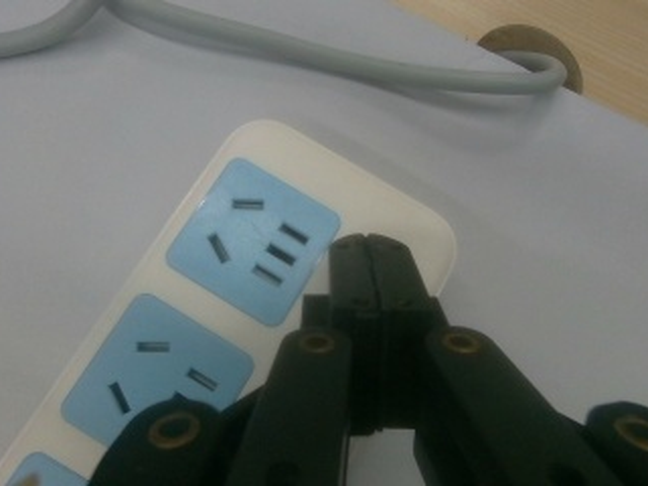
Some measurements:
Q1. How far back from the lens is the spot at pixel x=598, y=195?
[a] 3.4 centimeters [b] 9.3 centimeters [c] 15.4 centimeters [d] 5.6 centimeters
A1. c

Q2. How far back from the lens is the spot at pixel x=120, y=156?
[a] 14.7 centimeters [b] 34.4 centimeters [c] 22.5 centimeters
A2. a

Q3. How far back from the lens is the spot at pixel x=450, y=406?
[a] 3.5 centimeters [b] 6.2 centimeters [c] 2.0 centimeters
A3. b

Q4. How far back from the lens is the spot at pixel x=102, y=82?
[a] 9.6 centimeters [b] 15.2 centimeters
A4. b

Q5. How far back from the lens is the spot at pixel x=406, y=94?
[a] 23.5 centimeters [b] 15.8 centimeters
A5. b

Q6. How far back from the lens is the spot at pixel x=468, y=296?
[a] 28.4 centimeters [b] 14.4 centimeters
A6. b

